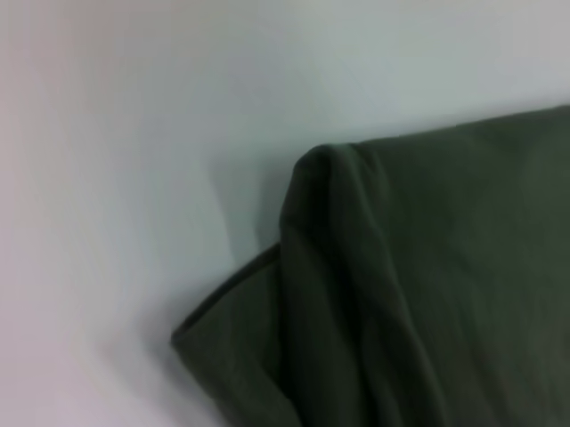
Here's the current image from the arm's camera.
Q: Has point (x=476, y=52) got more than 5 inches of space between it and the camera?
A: Yes.
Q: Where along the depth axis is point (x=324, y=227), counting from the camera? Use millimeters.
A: 211 millimeters.
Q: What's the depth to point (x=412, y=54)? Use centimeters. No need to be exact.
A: 29 centimeters.
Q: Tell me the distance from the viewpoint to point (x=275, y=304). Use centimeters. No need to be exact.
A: 20 centimeters.
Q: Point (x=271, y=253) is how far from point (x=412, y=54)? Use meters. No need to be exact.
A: 0.15 meters.
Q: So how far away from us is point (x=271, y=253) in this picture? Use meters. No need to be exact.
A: 0.21 meters.
